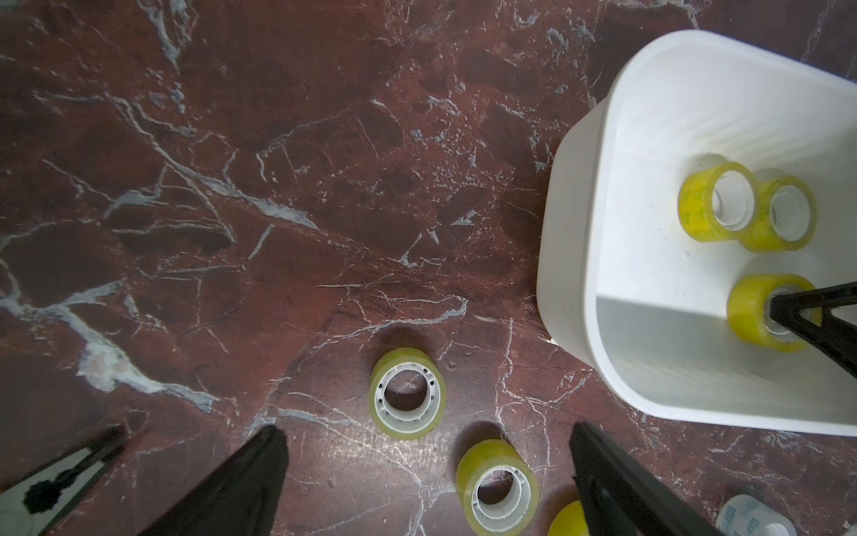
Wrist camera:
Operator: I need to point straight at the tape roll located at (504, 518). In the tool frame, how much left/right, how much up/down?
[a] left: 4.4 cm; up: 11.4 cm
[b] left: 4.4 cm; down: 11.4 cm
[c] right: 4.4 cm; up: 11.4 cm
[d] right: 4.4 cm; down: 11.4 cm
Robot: d
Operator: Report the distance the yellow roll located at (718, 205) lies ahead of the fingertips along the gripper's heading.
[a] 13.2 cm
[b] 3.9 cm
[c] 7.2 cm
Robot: a
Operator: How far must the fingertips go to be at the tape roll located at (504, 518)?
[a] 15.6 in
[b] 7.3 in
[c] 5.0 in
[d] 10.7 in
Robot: c
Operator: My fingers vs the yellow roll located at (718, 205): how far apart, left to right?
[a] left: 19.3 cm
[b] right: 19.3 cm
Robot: b
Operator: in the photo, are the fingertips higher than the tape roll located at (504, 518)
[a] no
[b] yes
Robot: b
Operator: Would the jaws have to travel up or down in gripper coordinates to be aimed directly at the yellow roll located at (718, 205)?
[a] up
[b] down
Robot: a
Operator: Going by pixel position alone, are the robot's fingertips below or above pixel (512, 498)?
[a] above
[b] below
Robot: a
